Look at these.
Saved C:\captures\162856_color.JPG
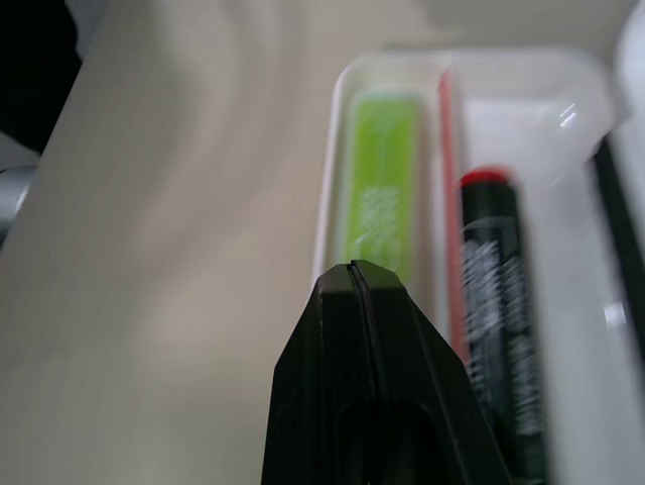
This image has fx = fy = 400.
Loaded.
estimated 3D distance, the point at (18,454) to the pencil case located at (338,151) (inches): 5.1
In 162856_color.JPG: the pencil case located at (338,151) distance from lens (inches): 5.3
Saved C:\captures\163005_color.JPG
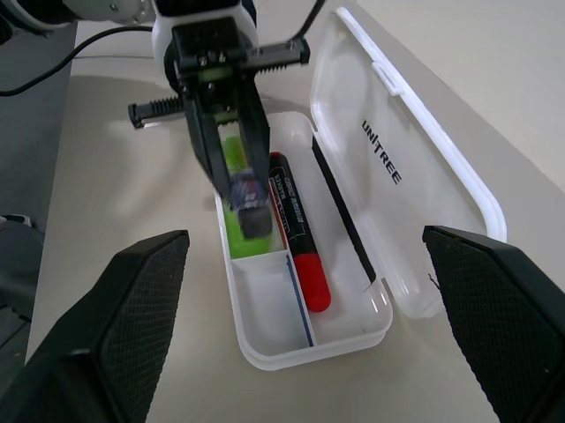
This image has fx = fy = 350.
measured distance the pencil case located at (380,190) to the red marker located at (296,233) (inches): 2.2
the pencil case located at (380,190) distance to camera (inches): 8.2
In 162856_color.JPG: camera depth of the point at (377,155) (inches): 4.8
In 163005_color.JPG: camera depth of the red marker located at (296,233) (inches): 8.5
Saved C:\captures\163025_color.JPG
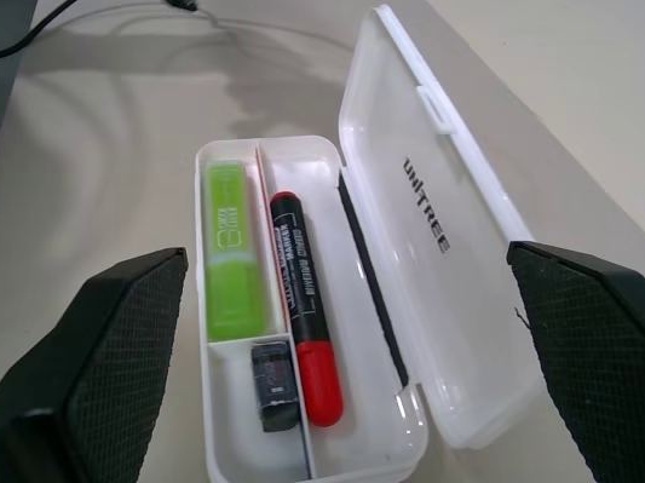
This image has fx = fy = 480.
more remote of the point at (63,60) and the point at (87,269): point at (63,60)
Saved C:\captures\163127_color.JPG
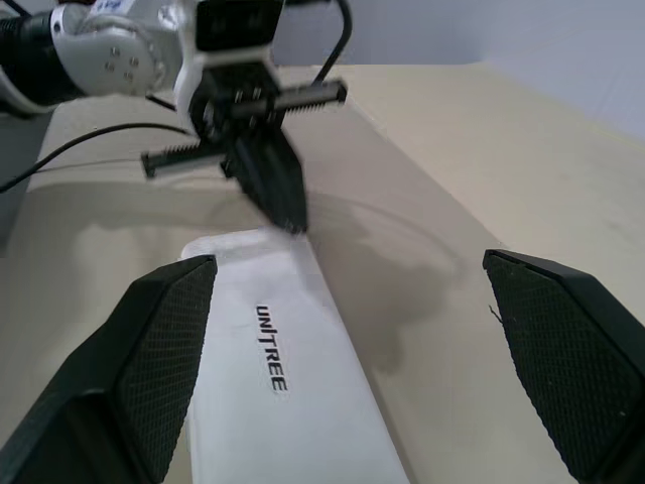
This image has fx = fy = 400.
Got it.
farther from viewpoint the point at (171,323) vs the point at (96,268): point at (96,268)
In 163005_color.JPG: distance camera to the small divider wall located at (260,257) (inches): 8.4
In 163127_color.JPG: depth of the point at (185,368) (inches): 3.1
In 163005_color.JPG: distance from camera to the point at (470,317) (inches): 3.1
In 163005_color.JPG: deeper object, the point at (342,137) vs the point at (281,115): point at (281,115)
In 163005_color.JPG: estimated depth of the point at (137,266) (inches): 2.8
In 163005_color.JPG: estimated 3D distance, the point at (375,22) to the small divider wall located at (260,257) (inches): 14.9
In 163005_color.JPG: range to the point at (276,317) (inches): 7.7
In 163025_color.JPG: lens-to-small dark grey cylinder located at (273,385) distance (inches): 7.4
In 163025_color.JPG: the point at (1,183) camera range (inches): 10.3
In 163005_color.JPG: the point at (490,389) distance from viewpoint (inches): 2.8
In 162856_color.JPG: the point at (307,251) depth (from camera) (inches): 5.0
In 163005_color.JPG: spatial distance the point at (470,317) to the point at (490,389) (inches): 0.6
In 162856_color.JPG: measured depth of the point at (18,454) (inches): 4.3
